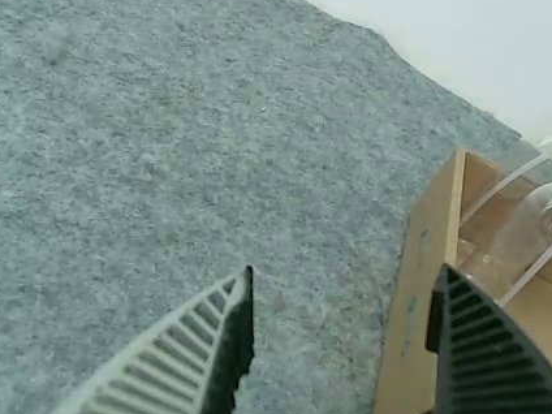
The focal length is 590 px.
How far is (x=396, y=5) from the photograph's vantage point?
0.504 m

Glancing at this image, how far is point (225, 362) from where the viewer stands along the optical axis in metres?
0.104

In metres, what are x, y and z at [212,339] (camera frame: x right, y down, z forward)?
(-0.011, 0.023, 0.106)

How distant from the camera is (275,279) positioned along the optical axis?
0.963 feet

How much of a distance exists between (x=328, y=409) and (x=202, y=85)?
20.9cm

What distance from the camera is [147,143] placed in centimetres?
32.1

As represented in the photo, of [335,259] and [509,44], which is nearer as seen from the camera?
[335,259]

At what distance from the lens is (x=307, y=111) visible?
0.394m

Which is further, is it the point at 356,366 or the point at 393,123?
the point at 393,123

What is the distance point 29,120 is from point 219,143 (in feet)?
0.319

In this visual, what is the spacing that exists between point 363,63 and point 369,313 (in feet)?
0.755

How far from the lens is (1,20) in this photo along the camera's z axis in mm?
344

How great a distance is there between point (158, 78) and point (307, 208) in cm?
12.0

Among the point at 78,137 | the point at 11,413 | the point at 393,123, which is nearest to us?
the point at 11,413

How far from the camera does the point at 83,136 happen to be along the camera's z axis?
1.014ft

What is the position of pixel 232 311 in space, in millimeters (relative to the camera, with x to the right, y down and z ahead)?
(-8, 20, 115)

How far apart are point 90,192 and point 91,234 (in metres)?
0.025

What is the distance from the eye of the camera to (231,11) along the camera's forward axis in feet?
1.432

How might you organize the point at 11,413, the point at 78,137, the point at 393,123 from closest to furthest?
1. the point at 11,413
2. the point at 78,137
3. the point at 393,123

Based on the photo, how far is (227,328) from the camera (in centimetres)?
11.0

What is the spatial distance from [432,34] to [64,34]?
30.6 centimetres

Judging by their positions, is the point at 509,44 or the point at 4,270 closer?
the point at 4,270

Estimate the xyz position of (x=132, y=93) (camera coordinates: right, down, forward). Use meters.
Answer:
(-0.081, -0.065, 0.342)
